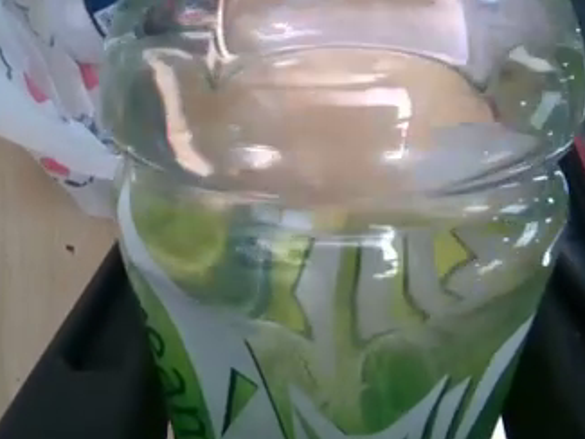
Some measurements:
camera-nearest of point (49, 11) and point (60, 299) ... point (60, 299)
depth to point (76, 188) ... 29.1 cm
viewer distance to point (20, 20) ... 29.6 cm
farther item, point (107, 225) vs point (42, 200) ... point (107, 225)
point (17, 209) depth (from camera) ... 25.5 cm
